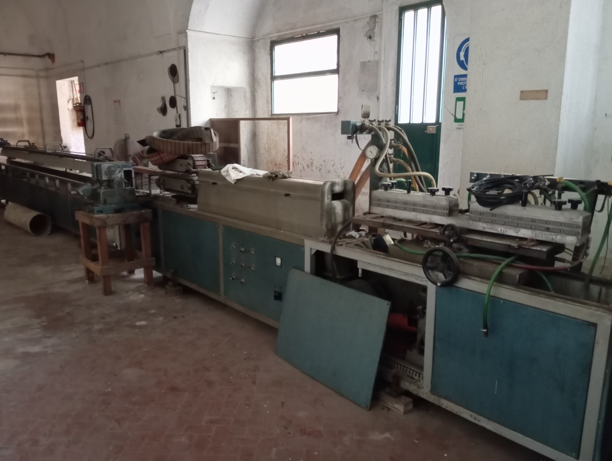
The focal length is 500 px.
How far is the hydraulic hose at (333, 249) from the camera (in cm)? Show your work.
Edge pixels: (349, 219), (333, 280)
Real size: about 40.4 cm
Apparent size = sqrt((349 - 333)^2 + (280 - 219)^2) = 63 px
Depth = focal length * real size / apparent size = 500 * 40.4 / 63 = 320.6 cm
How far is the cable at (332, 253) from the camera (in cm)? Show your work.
Edge pixels: (349, 219), (333, 280)
Real size: about 40.6 cm
Apparent size = sqrt((349 - 333)^2 + (280 - 219)^2) = 63 px
Depth = focal length * real size / apparent size = 500 * 40.6 / 63 = 322.2 cm
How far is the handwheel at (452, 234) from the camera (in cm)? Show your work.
Edge pixels: (450, 223), (450, 244)
Real size: about 10.9 cm
Apparent size = 244 - 223 = 21 px
Depth = focal length * real size / apparent size = 500 * 10.9 / 21 = 259.5 cm
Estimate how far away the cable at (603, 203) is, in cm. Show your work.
Edge pixels: (607, 196), (598, 212)
Real size: about 9.4 cm
Apparent size = sqrt((607 - 598)^2 + (212 - 196)^2) = 18 px
Depth = focal length * real size / apparent size = 500 * 9.4 / 18 = 261.1 cm
